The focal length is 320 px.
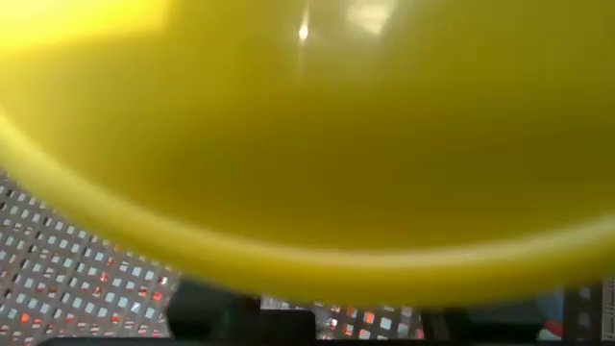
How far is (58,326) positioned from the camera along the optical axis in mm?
224

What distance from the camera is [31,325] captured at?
224 millimetres

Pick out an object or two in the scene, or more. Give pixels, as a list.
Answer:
- yellow lid (307, 144)

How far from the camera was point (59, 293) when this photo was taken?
233 mm

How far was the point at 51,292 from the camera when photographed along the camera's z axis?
23.2 cm
